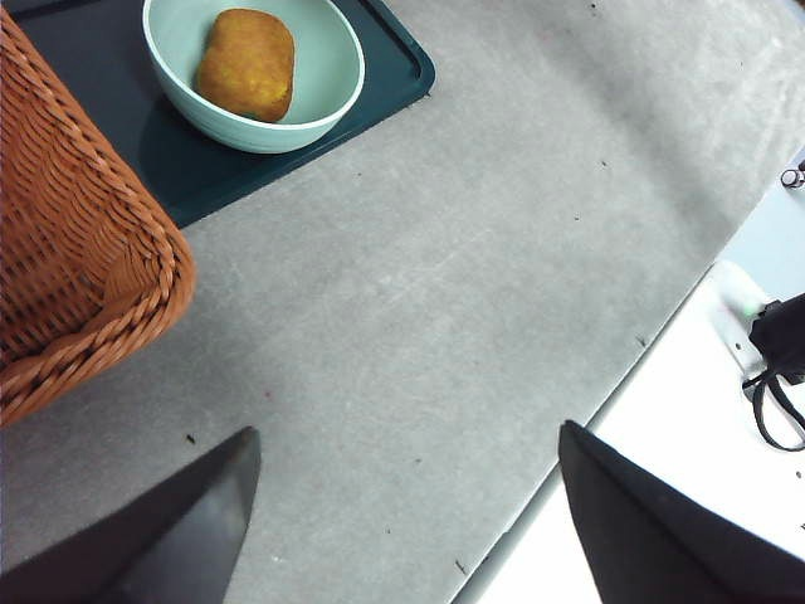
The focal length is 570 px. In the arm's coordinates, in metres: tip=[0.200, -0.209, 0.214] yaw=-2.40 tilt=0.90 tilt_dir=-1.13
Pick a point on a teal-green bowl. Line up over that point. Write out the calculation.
Teal-green bowl: at (328, 66)
Going straight down, the gripper lands at: (279, 535)
Offset right in the picture ≈ -0.006 m, after correcting for the viewing angle (in raw pixels, the point is right of the landing spot)
Offset up in the picture ≈ 0.266 m
Picture right, in the arm's axes = (cos(yaw), sin(yaw)) = (cos(-2.40), sin(-2.40)) = (-0.737, -0.675)
Picture up, in the arm's axes = (-sin(yaw), cos(yaw)) = (0.675, -0.737)
Move = offset right × picture right + offset up × picture up = -0.006 × (-0.737, -0.675) + 0.266 × (0.675, -0.737) = (0.184, -0.192) m
New position = tip + move = (0.200, -0.209) + (0.184, -0.192) = (0.384, -0.401) m
Length of the move = √(0.184² + (-0.192)²) = 0.266 m
Lined up to begin with (within 0.02 m)? 0.266 ≥ 0.02, so no
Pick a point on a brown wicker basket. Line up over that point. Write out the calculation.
Brown wicker basket: at (98, 273)
Going straight down, the gripper lands at: (279, 535)
Offset right in the picture ≈ -0.103 m
Offset up in the picture ≈ 0.112 m
Picture right, in the arm's axes = (cos(yaw), sin(yaw)) = (cos(-2.40), sin(-2.40)) = (-0.737, -0.675)
Picture up, in the arm's axes = (-sin(yaw), cos(yaw)) = (0.675, -0.737)
Move = offset right × picture right + offset up × picture up = -0.103 × (-0.737, -0.675) + 0.112 × (0.675, -0.737) = (0.152, -0.013) m
New position = tip + move = (0.200, -0.209) + (0.152, -0.013) = (0.352, -0.222) m
Length of the move = √(0.152² + (-0.013)²) = 0.153 m
Lined up to begin with (within 0.02 m)? 0.153 ≥ 0.02, so no
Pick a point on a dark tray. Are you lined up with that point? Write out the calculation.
Dark tray: at (91, 40)
Going straight down, the gripper lands at: (279, 535)
Offset right in the picture ≈ -0.142 m
Offset up in the picture ≈ 0.266 m
Picture right, in the arm's axes = (cos(yaw), sin(yaw)) = (cos(-2.40), sin(-2.40)) = (-0.737, -0.675)
Picture up, in the arm's axes = (-sin(yaw), cos(yaw)) = (0.675, -0.737)
Move = offset right × picture right + offset up × picture up = -0.142 × (-0.737, -0.675) + 0.266 × (0.675, -0.737) = (0.284, -0.100) m
New position = tip + move = (0.200, -0.209) + (0.284, -0.100) = (0.484, -0.309) m
Length of the move = √(0.284² + (-0.100)²) = 0.301 m
Lined up (within 0.02 m)? 0.301 ≥ 0.02, so no
